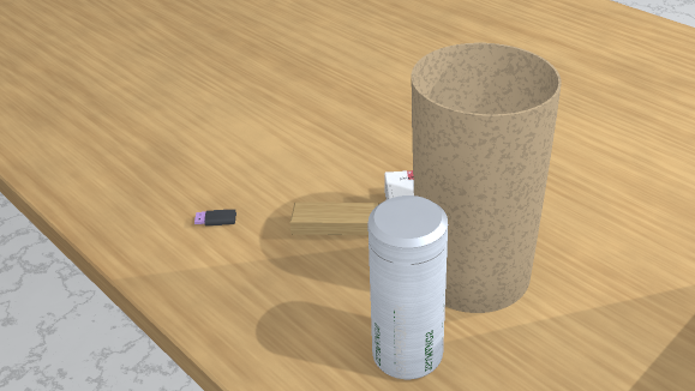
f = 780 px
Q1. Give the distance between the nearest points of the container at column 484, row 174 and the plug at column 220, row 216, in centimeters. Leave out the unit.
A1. 17

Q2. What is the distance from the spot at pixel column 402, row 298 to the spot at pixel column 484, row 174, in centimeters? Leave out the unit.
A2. 10

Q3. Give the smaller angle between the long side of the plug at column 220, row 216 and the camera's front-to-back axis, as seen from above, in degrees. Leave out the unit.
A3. 90

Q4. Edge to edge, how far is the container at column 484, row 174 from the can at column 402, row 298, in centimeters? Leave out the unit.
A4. 3

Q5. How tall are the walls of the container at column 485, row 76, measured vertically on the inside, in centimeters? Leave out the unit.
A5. 19

